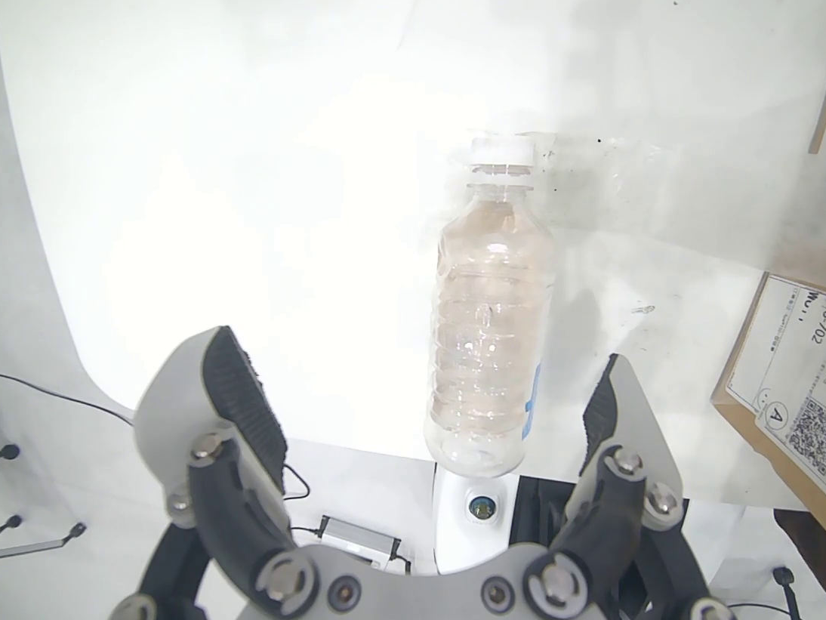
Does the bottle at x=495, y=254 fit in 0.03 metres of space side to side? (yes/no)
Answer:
no
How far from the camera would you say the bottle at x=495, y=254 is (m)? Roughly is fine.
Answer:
about 0.17 metres
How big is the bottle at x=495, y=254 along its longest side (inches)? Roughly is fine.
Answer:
about 7 inches
